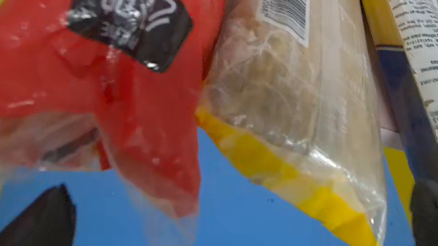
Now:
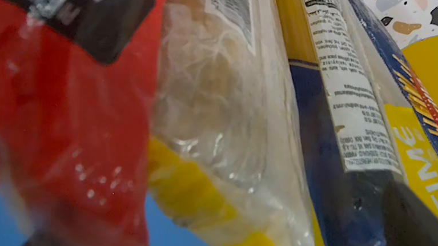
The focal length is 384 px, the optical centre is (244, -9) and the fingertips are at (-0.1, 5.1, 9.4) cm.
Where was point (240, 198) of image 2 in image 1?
[295, 160]
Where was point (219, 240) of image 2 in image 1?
[293, 196]
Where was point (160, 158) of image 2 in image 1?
[221, 130]
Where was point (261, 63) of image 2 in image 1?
[318, 52]
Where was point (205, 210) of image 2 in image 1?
[269, 170]
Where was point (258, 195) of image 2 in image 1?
[313, 158]
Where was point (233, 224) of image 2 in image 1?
[298, 182]
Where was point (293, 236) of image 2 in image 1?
[360, 194]
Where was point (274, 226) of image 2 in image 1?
[338, 185]
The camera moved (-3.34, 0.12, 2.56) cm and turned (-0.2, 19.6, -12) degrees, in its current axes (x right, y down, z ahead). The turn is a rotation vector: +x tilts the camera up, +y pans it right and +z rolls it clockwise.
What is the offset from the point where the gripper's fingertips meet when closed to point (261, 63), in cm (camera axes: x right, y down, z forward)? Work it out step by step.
Same point in image 1: (318, 52)
Lens distortion: small
With the camera's turn undone = (318, 52) rotated by (0.2, -19.6, 12) degrees = (172, 51)
Disparity in x = 172 - 261 = -89 px
Pixels from centre = 172 - 244 = -72 px
Depth = (focal length × move right - pixels from centre × move ahead) / disparity = (384 × (-3.34) - (-72) × 2.56) / (-89) = (-1282.56 - (-184.32)) / (-89) = -1098.24 / (-89) = 12.3 cm
Right of the camera = (x - centre x) × depth / focal length = (261 - 244) × 12.3 / 384 = 0.5 cm
Down from the camera = (y - centre y) × depth / focal length = (63 - (-9)) × 12.3 / 384 = 2.3 cm
From the fingertips = (right, down, depth) - fingertips = (0.5, 2.3, 12.3) - (-0.1, 5.1, 9.4) = (0.6, -2.8, 2.9) cm
Is that point where the fingertips would close? no
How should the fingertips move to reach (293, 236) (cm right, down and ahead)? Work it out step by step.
Same point in image 1: (360, 194)
Lens distortion: small
With the camera's turn undone = (360, 194) rotated by (0.2, -19.6, 12) degrees = (183, 193)
Disparity in x = 183 - 293 = -110 px
Pixels from centre = 183 - 244 = -61 px
Depth = (focal length × move right - pixels from centre × move ahead) / disparity = (384 × (-3.34) - (-61) × 2.56) / (-110) = (-1282.56 - (-156.16)) / (-110) = -1126.4 / (-110) = 10.2 cm
Right of the camera ≈ 1.3 cm
Down from the camera ≈ 6.1 cm
From the fingertips = (right, down, depth) - fingertips = (1.3, 6.1, 10.2) - (-0.1, 5.1, 9.4) = (1.4, 1.0, 0.8) cm
Is that point where the fingertips would close? maybe
